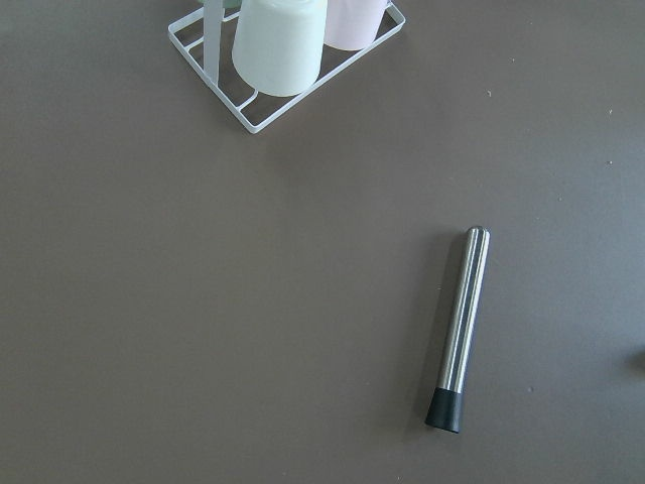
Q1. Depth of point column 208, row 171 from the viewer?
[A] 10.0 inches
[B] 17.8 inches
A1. B

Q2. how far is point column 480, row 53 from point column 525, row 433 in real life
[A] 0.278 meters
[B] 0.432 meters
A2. B

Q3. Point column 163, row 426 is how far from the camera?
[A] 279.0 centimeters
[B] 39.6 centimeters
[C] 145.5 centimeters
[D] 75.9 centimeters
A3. B

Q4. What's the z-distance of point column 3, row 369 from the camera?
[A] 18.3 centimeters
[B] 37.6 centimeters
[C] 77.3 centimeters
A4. B

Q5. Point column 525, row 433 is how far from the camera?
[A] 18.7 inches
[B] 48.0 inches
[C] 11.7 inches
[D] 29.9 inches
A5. A

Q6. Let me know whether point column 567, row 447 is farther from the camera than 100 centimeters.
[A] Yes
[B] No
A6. B

